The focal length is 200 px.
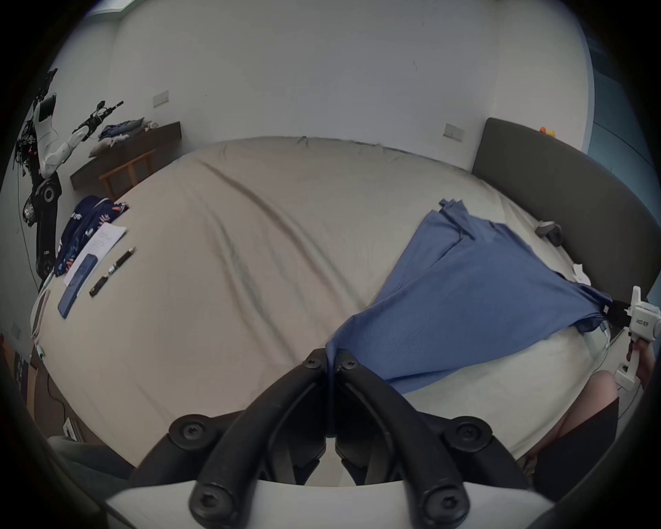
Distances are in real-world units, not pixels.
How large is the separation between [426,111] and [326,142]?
2.405 ft

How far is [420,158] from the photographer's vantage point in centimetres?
106.9

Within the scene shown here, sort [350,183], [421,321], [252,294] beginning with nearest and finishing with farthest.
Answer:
[421,321] < [252,294] < [350,183]

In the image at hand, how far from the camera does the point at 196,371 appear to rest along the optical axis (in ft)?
0.496

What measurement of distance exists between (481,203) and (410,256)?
0.616 meters

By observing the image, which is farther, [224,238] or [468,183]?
[468,183]

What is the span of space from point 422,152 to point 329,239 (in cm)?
131.9

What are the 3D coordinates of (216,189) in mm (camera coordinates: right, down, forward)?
(-310, -205, 448)

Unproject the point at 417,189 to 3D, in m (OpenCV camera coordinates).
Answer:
(0.281, -0.244, 0.564)

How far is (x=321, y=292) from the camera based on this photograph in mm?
241

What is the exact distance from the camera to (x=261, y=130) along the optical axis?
105.9cm

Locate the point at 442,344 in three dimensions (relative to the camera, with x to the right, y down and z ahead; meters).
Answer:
(0.126, 0.089, 0.187)

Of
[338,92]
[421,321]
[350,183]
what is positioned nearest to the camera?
[421,321]

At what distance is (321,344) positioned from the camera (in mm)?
191

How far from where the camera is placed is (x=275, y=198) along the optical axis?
1.378 feet

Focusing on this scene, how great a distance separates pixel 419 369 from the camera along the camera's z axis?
0.562 ft

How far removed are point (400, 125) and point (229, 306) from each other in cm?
141.6

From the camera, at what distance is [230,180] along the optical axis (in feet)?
1.639

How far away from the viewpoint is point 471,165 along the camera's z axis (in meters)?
1.172

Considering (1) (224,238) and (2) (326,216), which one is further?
(2) (326,216)

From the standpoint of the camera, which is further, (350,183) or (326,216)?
(350,183)

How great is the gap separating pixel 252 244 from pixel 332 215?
16.7 centimetres

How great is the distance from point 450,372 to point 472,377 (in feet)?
0.122
